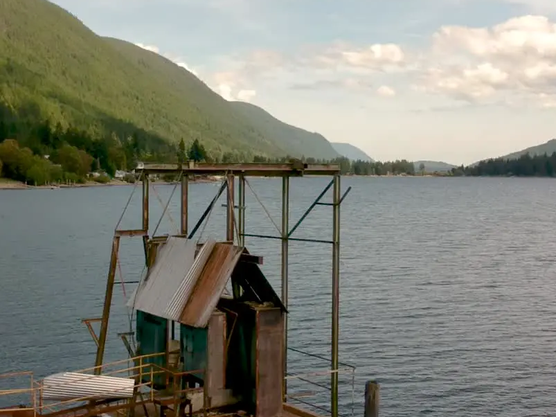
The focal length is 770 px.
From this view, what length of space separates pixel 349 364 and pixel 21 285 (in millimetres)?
39600

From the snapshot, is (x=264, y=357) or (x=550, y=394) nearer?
(x=264, y=357)

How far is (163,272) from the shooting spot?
2764 centimetres

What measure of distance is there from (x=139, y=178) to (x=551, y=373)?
99.7 ft

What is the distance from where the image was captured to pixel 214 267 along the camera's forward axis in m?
25.7

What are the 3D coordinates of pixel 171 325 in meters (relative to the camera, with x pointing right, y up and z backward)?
(-4.28, -4.71, -30.83)

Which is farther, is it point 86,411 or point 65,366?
point 65,366

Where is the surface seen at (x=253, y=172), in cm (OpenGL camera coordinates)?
(-91, 132, -2871)

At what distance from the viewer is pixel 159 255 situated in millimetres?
28450

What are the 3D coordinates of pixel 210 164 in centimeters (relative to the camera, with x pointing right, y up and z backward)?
(-253, 165, -2891)

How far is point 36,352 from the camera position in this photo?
4918 cm

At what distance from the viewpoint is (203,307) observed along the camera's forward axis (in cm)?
2503

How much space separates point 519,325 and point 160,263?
4022 centimetres

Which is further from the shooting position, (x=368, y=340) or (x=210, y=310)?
(x=368, y=340)

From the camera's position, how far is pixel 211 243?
26.3 meters

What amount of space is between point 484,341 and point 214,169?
33.3 m

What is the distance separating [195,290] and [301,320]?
3334 centimetres

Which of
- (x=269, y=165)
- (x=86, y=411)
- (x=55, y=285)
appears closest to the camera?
(x=86, y=411)

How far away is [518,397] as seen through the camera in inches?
1692

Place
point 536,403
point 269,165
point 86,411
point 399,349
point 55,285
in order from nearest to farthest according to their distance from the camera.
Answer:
1. point 86,411
2. point 269,165
3. point 536,403
4. point 399,349
5. point 55,285

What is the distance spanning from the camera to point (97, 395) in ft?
80.4

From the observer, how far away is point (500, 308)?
219 ft

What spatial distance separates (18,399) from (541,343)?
35310 mm
